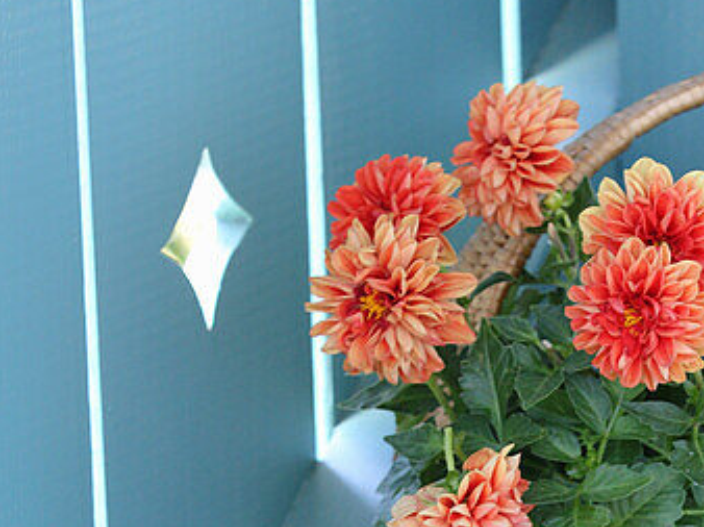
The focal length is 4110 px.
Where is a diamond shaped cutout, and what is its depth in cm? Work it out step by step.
Pixel: (207, 236)
Endpoints: (203, 323), (207, 144)
Apparent span = √((207 - 203)² + (323 - 144)²) = 179 px
Physical span ≈ 7.9 cm
Distance from the camera = focal length × physical span / apparent span = 4110 × 7.9 / 179 = 181.4 cm
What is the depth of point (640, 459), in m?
1.753
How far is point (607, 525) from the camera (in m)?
1.715
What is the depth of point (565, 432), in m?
1.737
